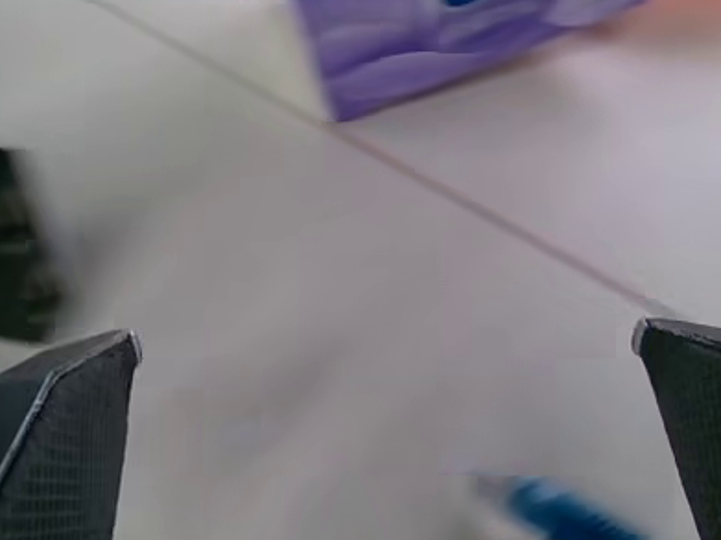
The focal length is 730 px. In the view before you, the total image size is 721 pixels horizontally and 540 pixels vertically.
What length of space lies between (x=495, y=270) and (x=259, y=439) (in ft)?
0.277

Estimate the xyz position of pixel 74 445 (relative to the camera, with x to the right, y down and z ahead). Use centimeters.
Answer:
(-3.0, 1.8, 7.3)

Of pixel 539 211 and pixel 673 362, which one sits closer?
pixel 673 362

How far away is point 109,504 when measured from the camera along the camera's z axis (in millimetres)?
82

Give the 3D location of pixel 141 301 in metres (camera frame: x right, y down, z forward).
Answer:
(-0.062, 0.009, 0.200)

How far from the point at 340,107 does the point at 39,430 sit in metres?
0.203

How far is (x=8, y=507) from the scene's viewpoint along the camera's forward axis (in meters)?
0.060

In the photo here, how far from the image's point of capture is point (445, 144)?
0.799 ft

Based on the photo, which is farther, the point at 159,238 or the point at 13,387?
the point at 159,238

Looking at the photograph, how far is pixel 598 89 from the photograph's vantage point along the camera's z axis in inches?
10.17

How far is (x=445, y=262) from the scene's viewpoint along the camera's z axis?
0.699 feet

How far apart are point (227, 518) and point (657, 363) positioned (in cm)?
9.8

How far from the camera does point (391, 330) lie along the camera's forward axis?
0.196 metres

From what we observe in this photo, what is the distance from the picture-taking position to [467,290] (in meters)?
0.206

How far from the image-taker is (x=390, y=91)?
0.260 meters

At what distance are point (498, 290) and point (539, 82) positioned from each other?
9.2 cm

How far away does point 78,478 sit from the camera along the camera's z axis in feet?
0.240

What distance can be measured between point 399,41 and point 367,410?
0.138m

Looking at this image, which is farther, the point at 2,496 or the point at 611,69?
the point at 611,69

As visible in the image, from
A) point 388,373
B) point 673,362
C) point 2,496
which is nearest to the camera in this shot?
point 2,496

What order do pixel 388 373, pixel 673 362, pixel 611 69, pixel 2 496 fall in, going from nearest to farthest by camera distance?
pixel 2 496 < pixel 673 362 < pixel 388 373 < pixel 611 69

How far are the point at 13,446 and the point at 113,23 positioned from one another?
0.892 ft

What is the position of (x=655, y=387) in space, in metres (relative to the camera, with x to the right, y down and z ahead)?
(0.040, 0.016, 0.101)
